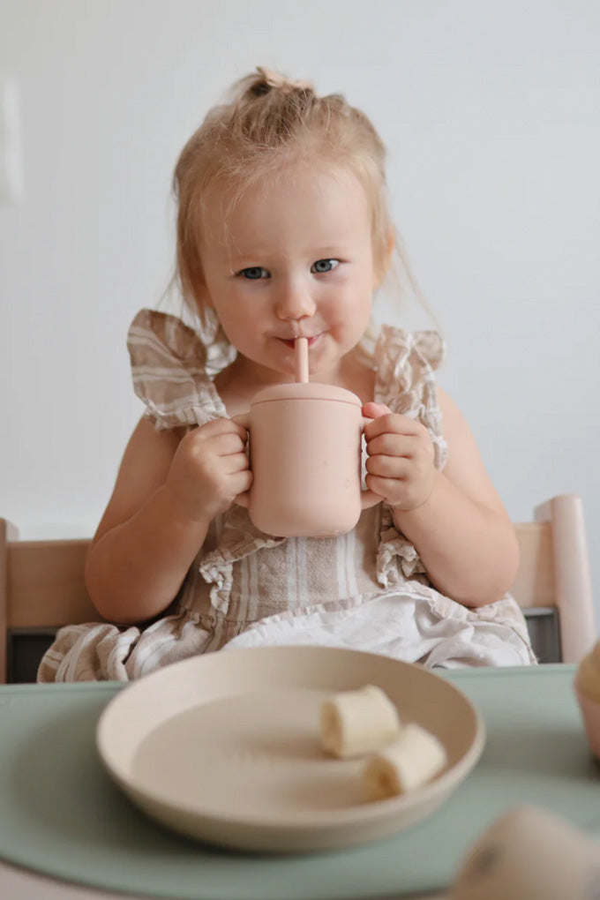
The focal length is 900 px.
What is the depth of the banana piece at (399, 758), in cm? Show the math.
Endpoints: (368, 799), (436, 738)
Physical size ≈ 4.3 cm
Apparent size = sqrt((436 - 368)^2 + (799 - 738)^2) = 91 px
Depth = focal length * physical size / apparent size = 900 * 4.3 / 91 = 42.5 cm
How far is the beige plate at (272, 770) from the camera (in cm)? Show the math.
Endpoints: (95, 743), (484, 743)
Physical size ≈ 21.2 cm
Apparent size = 484 - 95 = 389 px
Depth = focal length * physical size / apparent size = 900 * 21.2 / 389 = 49.0 cm
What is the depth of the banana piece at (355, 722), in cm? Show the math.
Endpoints: (320, 722), (399, 722)
Physical size ≈ 4.2 cm
Apparent size = 399 - 320 = 79 px
Depth = focal length * physical size / apparent size = 900 * 4.2 / 79 = 47.8 cm
